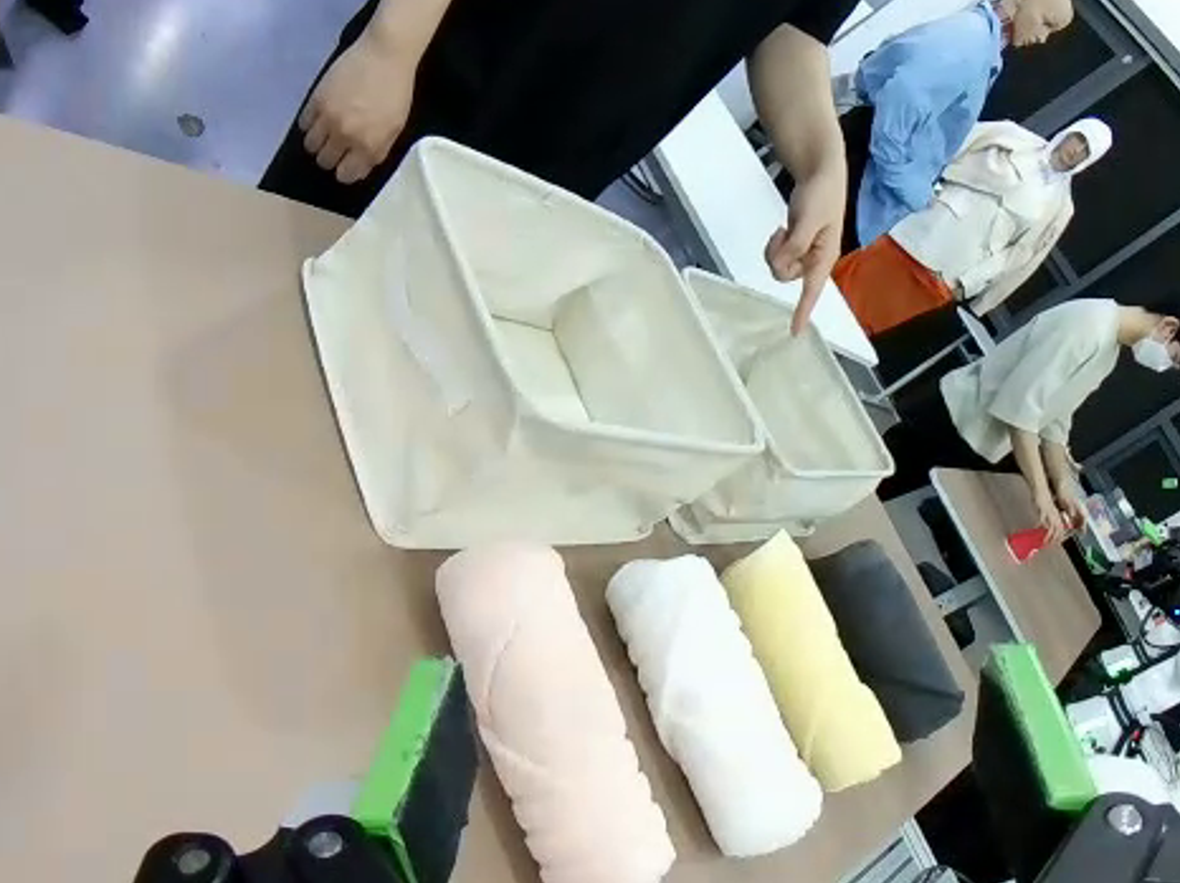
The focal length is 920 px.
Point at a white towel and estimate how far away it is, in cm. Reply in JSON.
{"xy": [710, 699], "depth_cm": 58.0}
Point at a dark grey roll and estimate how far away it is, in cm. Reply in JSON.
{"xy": [885, 636], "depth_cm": 87.2}
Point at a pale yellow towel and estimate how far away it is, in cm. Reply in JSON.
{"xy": [841, 729], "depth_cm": 69.4}
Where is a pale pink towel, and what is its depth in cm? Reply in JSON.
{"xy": [553, 734], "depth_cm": 45.1}
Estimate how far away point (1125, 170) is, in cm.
390.8
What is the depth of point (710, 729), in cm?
57.0
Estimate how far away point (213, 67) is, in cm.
168.2
